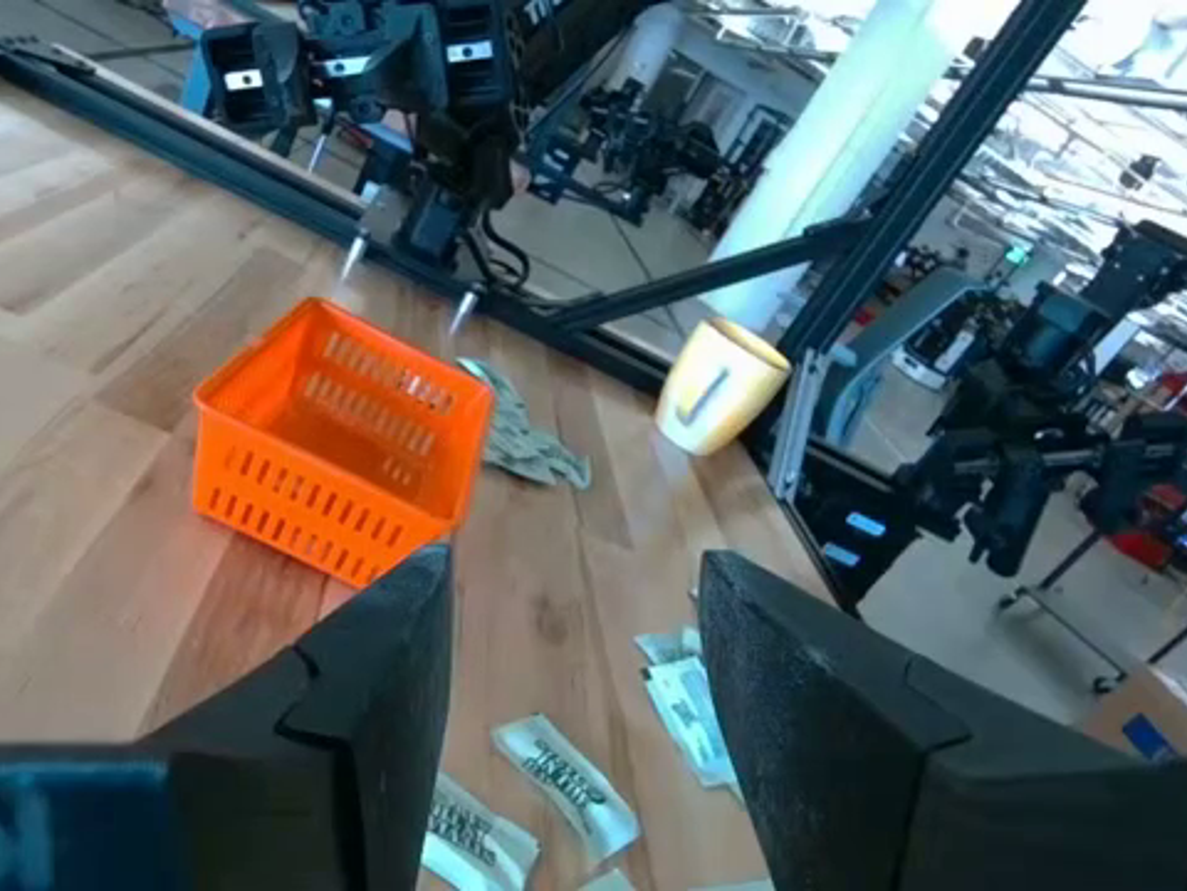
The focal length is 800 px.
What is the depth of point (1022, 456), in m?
0.793
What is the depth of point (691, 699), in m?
0.383
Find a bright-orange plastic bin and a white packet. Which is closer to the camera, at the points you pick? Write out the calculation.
Bright-orange plastic bin: at (342, 431), depth ≈ 44.0 cm
White packet: at (527, 741), depth ≈ 31.7 cm
Compare the depths: 31.7 < 44.0
Answer: white packet
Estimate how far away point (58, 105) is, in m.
0.649
